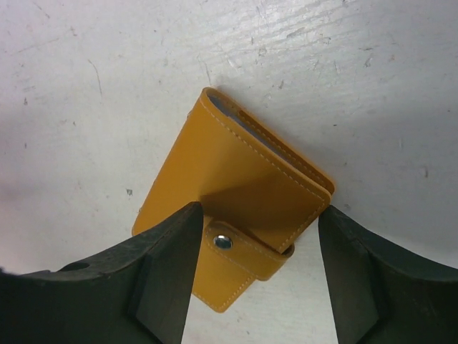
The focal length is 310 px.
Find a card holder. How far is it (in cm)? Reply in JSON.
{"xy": [233, 168], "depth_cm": 13.8}
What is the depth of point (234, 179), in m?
0.140
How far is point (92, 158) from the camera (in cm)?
19.3
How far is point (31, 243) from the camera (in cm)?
25.9
